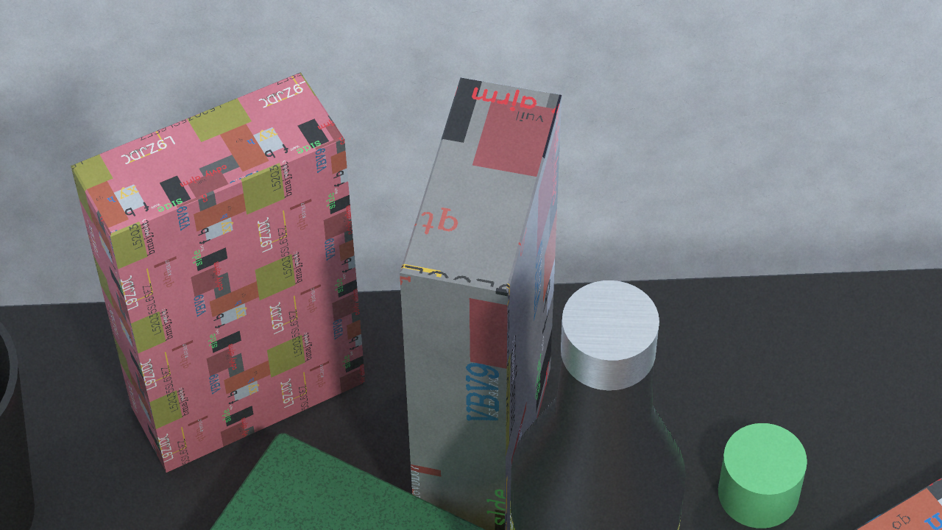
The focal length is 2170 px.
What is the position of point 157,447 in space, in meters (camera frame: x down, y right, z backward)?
(0.075, -0.129, -0.896)

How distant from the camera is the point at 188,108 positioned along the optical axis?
1345mm

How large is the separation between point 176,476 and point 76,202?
54.5cm

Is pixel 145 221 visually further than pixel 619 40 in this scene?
No

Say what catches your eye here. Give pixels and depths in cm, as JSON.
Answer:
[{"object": "box", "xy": [481, 297], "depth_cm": 74.2}]

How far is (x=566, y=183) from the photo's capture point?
142.3cm

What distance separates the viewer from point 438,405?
2.642 ft

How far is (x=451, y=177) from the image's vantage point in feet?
2.507

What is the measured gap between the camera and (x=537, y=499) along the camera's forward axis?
729 mm

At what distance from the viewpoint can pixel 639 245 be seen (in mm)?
1483

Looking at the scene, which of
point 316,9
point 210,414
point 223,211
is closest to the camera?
point 223,211

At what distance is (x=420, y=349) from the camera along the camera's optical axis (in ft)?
2.549

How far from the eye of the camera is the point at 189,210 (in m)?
0.783

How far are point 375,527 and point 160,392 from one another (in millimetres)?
101

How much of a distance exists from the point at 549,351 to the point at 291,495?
0.131 m

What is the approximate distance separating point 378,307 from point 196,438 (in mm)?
107

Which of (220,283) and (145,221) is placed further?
(220,283)

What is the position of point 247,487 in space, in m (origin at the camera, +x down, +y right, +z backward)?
(0.088, -0.089, -0.860)
